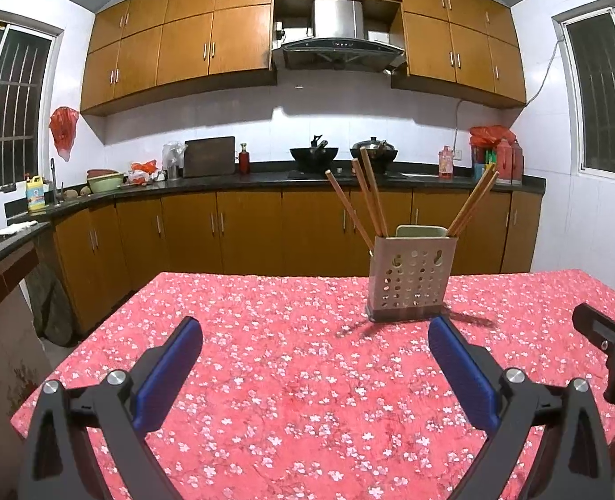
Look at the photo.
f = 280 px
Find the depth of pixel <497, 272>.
~1.69m
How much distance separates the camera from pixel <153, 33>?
~1.30m
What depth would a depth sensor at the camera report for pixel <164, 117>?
~1.86m
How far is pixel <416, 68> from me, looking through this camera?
~1.44m
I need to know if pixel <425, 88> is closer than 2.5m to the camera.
yes
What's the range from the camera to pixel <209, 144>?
~1.90m
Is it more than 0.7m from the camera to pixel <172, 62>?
yes
